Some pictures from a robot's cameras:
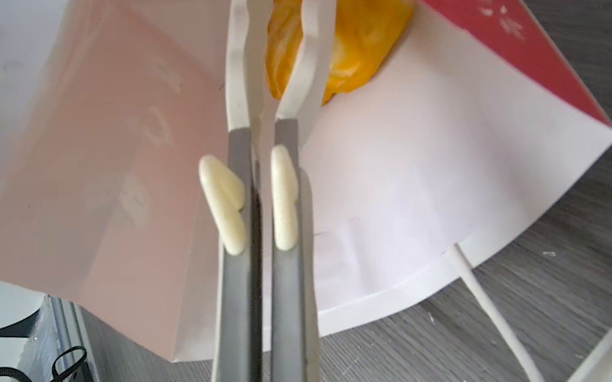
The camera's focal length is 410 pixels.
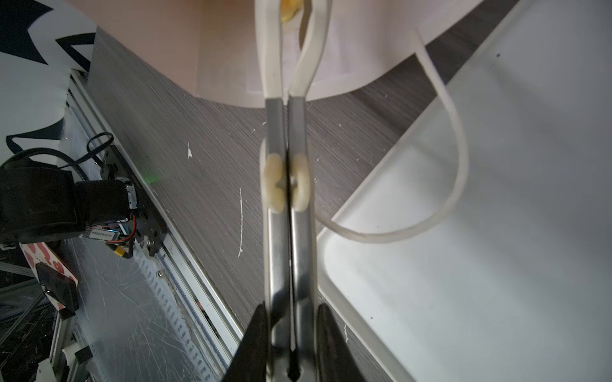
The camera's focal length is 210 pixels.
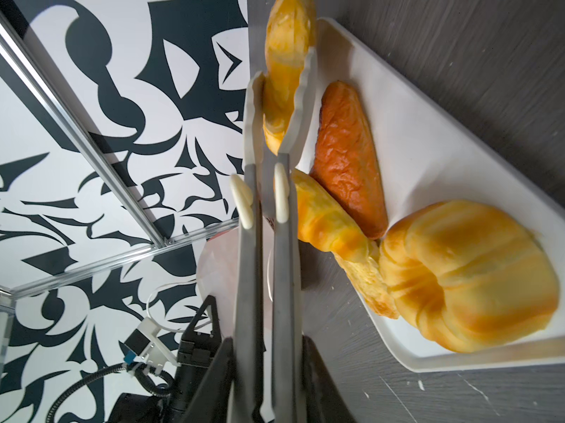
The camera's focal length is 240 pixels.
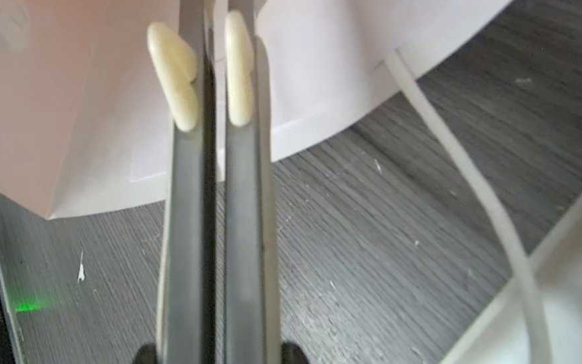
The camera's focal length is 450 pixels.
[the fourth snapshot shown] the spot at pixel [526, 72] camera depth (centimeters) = 16
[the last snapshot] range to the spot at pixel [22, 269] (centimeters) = 37
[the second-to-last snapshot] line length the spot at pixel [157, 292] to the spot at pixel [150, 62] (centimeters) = 71
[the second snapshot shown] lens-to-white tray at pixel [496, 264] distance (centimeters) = 14
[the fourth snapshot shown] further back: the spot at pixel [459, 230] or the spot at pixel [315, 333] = spot at pixel [315, 333]
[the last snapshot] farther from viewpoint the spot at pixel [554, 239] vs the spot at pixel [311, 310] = spot at pixel [311, 310]
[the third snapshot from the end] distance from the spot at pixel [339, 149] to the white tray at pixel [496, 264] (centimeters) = 13
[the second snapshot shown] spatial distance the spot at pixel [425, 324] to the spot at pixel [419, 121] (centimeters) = 14
